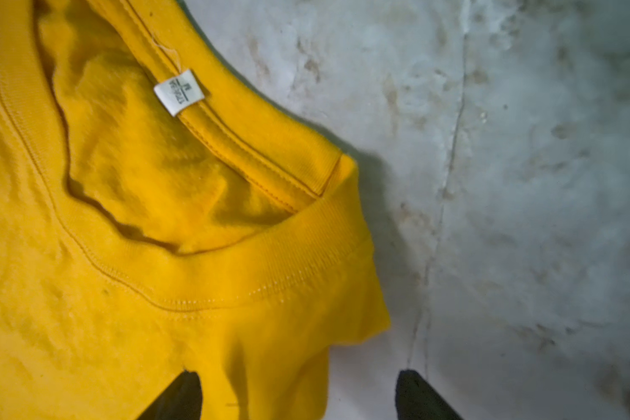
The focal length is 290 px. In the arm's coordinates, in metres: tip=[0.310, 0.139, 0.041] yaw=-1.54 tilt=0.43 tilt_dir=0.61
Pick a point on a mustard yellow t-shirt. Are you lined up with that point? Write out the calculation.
Mustard yellow t-shirt: pixel (124, 244)
Going straight down, the gripper lands at: (317, 344)
Error right in the image ≈ -0.078 m
Error up in the image ≈ 0.038 m
Image right, in the arm's axes = (cos(yaw), sin(yaw)) = (cos(-1.54), sin(-1.54)) = (0.031, -1.000)
Image up, in the arm's axes = (-sin(yaw), cos(yaw)) = (1.000, 0.031)
Move = error right × image right + error up × image up = -0.078 × (0.031, -1.000) + 0.038 × (1.000, 0.031) = (0.036, 0.079) m
Goal = tip + move = (0.310, 0.139) + (0.036, 0.079) = (0.346, 0.218) m
Distance to move = √(0.036² + 0.079²) = 0.087 m
Lined up (within 0.02 m)? 0.087 ≥ 0.02, so no
